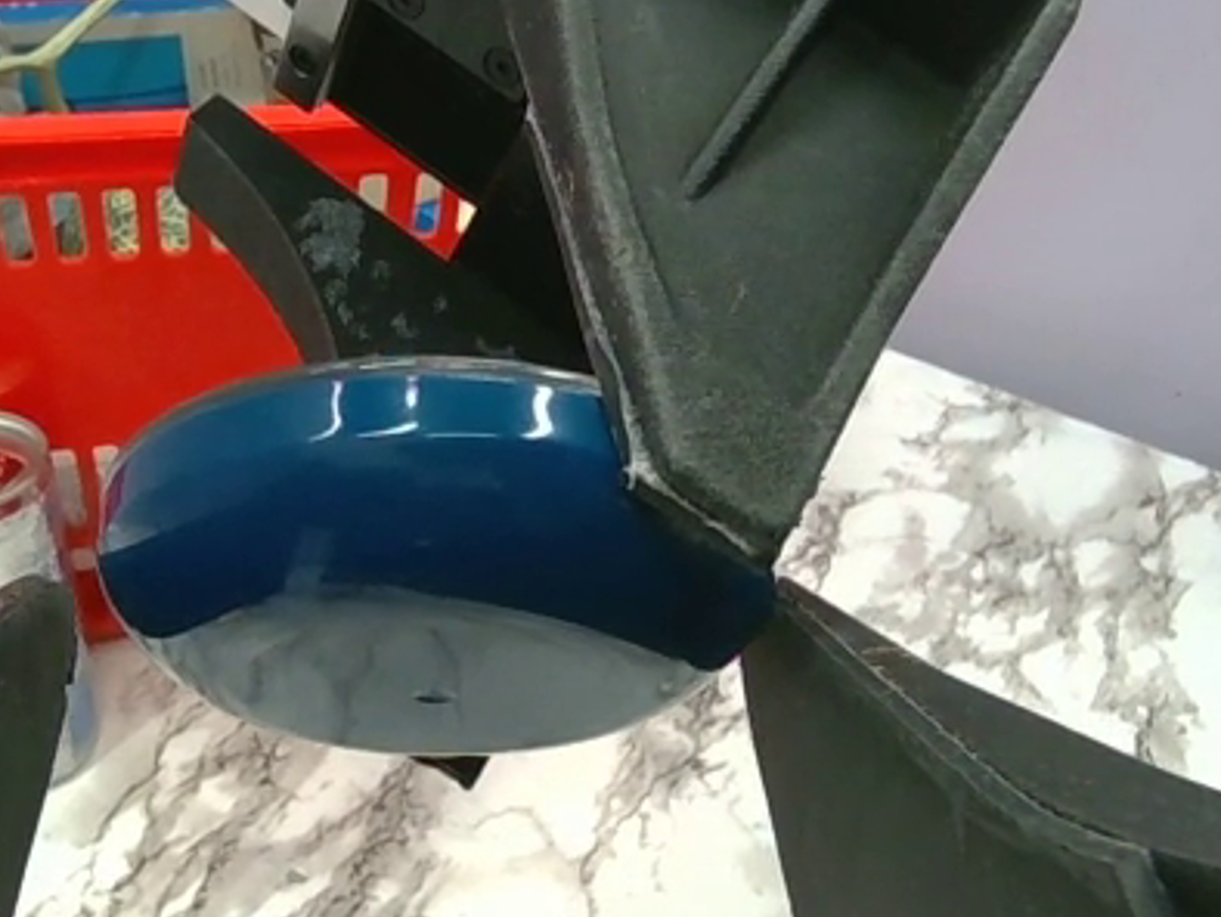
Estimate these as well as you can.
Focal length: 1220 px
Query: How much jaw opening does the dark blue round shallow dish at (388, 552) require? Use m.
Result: About 0.064 meters.
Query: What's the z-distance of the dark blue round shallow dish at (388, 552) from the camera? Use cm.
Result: Around 10.9 centimeters.
